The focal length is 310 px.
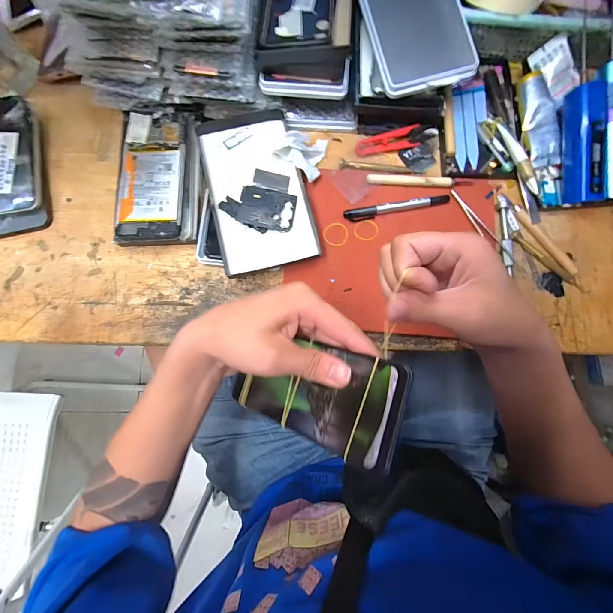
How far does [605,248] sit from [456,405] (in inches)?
10.50

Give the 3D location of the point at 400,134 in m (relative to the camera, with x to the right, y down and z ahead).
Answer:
(0.115, -0.211, 0.385)

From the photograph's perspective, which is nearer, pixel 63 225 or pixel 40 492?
pixel 63 225

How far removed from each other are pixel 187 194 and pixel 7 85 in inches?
10.73

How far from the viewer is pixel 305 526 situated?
0.993 ft

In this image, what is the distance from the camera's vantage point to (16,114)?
1.213ft

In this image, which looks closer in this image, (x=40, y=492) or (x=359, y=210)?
(x=359, y=210)

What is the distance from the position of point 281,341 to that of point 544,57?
473 mm

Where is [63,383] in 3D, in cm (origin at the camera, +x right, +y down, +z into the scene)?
(-78.3, 24.7, 101.2)

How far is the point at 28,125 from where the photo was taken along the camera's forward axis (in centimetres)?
37.1

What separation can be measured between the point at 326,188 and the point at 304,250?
0.09 meters

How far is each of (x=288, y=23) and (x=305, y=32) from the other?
0.89 inches

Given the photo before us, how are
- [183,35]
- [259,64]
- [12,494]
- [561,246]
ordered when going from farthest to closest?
[12,494], [561,246], [259,64], [183,35]

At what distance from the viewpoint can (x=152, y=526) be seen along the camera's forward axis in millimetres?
291

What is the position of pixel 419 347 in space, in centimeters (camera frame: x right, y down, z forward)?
(12.8, 4.7, 35.8)

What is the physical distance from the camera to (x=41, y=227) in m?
0.37

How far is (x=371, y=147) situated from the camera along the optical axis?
389mm

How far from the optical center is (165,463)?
282 mm

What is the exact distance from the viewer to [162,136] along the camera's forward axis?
37.0 centimetres

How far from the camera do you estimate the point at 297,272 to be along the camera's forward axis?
370 millimetres

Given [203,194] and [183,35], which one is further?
[203,194]

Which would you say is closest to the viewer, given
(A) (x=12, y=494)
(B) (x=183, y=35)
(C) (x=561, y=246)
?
(B) (x=183, y=35)

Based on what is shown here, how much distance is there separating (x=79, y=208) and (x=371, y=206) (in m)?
0.35
